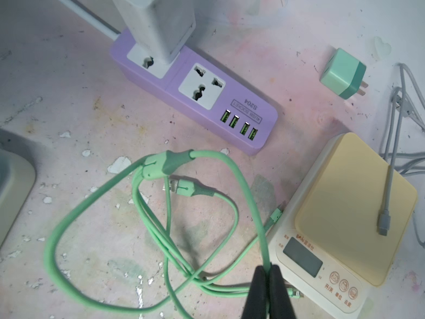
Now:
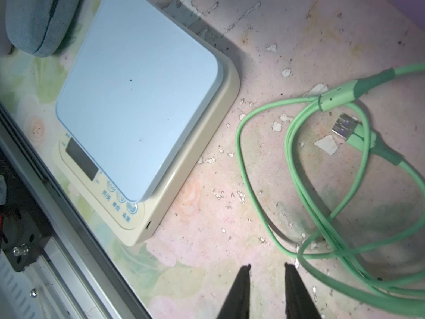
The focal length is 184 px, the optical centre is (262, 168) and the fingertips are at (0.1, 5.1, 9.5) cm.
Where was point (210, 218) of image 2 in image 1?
[30, 313]
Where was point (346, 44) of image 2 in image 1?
[134, 126]
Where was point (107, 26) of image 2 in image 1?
out of view
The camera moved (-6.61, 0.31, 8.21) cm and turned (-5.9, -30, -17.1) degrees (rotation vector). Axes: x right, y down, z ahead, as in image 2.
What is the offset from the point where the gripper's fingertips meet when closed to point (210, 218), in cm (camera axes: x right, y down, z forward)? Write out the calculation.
In image 1: (30, 313)
Lens distortion: small
Without the rotation = (30, 313) rotated by (5.9, 30, 17.1) degrees = (178, 207)
Disparity in x = 178 - 210 = -32 px
Pixels from centre = 178 - 262 = -84 px
Depth = (focal length · move right - pixels from centre · move ahead) / disparity = (184 · (-6.61) - (-84) · 8.21) / (-32) = (-1216.24 - (-689.64)) / (-32) = -526.6 / (-32) = 16.5 cm
Right of the camera ≈ -4.8 cm
Down from the camera ≈ 4.3 cm
Offset = (right, down, depth) - fingertips = (-4.8, 4.3, 16.5) - (0.1, 5.1, 9.5) = (-4.9, -0.8, 7.0) cm
Is that point where the fingertips would close? no
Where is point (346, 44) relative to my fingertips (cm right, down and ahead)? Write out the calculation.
In image 1: (134, 126)
Lens distortion: small
Without the rotation = (134, 126) rotated by (5.9, 30, 17.1) degrees = (261, 96)
Disparity in x = 261 - 346 = -85 px
Pixels from centre = 261 - 262 = -1 px
Depth = (focal length · move right - pixels from centre · move ahead) / disparity = (184 · (-6.61) - (-1) · 8.21) / (-85) = (-1216.24 - (-8.21)) / (-85) = -1208.03 / (-85) = 14.2 cm
Right of the camera ≈ 6.5 cm
Down from the camera ≈ -9.0 cm
Offset = (right, down, depth) - fingertips = (6.5, -9.0, 14.2) - (0.1, 5.1, 9.5) = (6.4, -14.1, 4.7) cm
Is that point where the fingertips would close? no
